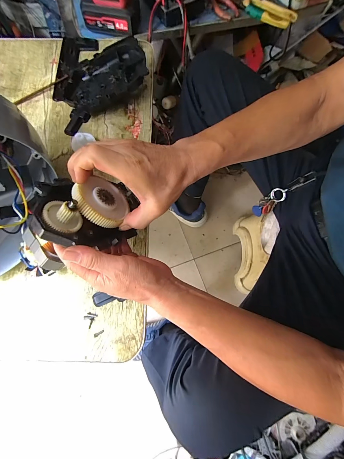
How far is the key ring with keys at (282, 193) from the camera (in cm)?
50.0
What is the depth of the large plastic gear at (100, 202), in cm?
29.8
